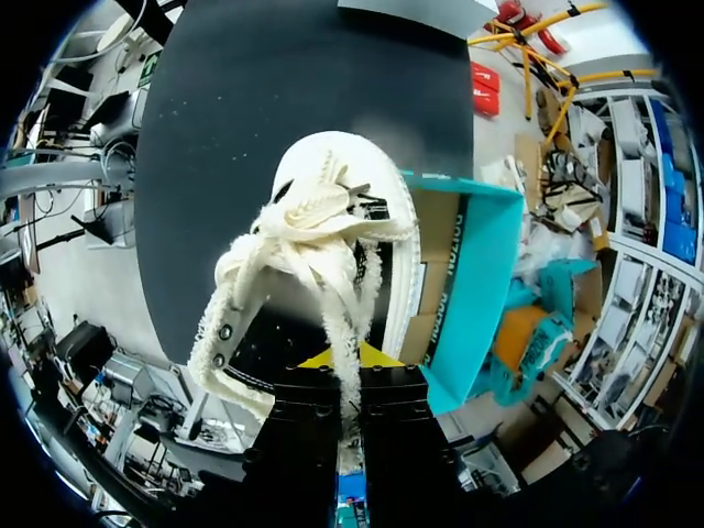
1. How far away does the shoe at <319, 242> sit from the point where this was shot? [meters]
roughly 0.094 metres
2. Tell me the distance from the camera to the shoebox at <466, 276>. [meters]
roughly 0.376 metres
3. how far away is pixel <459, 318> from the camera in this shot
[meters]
roughly 0.392 metres
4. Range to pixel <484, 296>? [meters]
roughly 0.334 metres
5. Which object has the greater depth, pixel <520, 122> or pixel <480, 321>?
pixel <520, 122>
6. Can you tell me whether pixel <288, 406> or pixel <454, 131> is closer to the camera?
pixel <288, 406>
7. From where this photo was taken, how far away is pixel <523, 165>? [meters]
roughly 1.114 metres
